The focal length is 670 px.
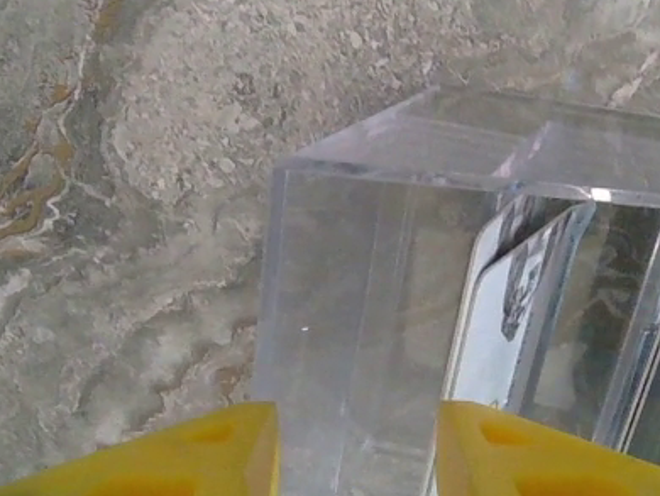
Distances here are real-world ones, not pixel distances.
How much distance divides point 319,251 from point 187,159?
0.041 metres

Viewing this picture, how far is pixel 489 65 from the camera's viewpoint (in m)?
0.149

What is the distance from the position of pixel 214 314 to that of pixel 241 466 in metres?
0.117

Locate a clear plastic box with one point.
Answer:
(559, 273)

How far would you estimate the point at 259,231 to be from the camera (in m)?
0.175

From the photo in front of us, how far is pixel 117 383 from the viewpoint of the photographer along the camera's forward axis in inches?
8.06

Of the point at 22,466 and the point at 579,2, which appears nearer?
the point at 579,2

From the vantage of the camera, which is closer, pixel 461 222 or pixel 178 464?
pixel 178 464

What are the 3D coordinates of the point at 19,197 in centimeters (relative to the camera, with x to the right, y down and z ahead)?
(-8.5, -1.4, 18.2)

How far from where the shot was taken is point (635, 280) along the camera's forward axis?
165 millimetres

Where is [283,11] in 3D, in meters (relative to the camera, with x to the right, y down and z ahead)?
(-0.011, -0.055, 0.150)

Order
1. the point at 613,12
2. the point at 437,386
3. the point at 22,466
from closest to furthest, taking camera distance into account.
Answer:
the point at 613,12, the point at 437,386, the point at 22,466

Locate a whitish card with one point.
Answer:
(511,324)

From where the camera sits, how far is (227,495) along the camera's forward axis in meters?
0.068

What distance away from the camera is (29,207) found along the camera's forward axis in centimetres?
18.3

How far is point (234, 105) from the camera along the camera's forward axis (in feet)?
0.531

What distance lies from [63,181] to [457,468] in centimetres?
13.9

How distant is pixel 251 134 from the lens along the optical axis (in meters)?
0.164
